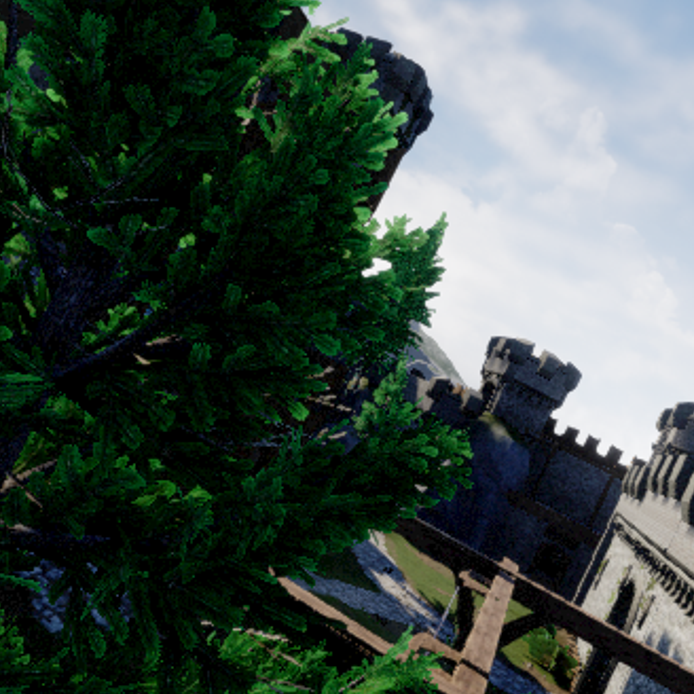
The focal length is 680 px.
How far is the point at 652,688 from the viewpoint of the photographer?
2136cm

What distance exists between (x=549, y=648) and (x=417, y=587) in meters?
7.33

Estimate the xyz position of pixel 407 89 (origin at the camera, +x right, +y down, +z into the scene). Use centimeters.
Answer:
(397, -1686, 4383)

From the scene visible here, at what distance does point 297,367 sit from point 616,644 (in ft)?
31.3

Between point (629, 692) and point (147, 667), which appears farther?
point (629, 692)

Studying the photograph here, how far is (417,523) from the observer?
34.9ft

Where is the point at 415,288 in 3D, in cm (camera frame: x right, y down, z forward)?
(434, -369, 4240)

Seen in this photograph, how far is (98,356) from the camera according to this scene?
235cm

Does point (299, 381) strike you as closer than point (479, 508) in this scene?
Yes

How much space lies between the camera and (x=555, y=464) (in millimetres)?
59851

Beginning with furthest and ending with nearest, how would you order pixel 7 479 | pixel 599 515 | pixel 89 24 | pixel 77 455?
pixel 599 515 > pixel 7 479 > pixel 77 455 > pixel 89 24

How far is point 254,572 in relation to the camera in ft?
6.76

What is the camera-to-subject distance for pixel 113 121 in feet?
6.83

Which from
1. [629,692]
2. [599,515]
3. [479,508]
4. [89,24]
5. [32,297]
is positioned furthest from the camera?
[599,515]

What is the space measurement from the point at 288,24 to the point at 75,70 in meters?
35.2

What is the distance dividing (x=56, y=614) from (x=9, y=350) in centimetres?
1290

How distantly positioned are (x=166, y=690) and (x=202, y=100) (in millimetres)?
1799

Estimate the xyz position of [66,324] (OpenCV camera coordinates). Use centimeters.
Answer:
(-104, -9, 253)

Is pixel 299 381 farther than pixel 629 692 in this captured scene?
No

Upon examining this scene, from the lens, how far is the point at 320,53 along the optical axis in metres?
2.98

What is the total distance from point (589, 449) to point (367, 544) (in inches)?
1092

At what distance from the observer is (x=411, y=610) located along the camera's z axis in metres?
33.3

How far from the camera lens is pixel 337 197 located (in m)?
2.56
